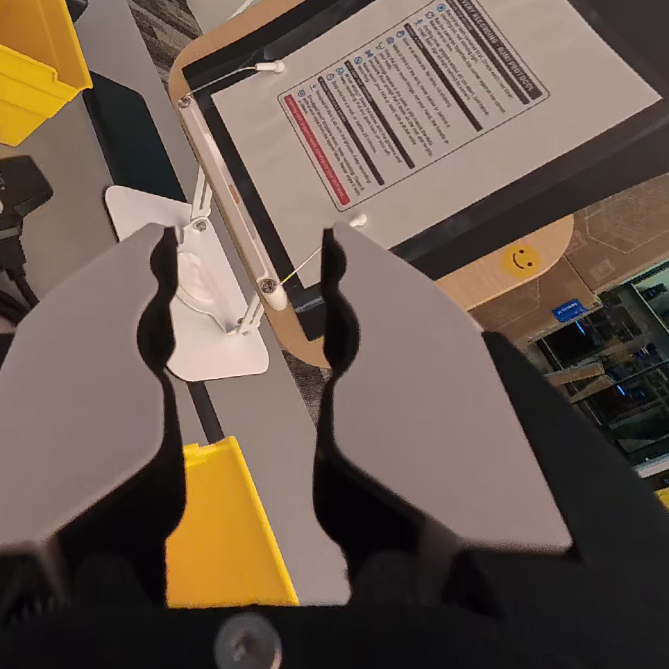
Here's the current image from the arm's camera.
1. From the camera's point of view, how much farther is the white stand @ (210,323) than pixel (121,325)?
18.9 in behind.
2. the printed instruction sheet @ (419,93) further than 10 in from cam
yes
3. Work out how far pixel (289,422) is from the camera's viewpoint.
24.3 in from the camera.
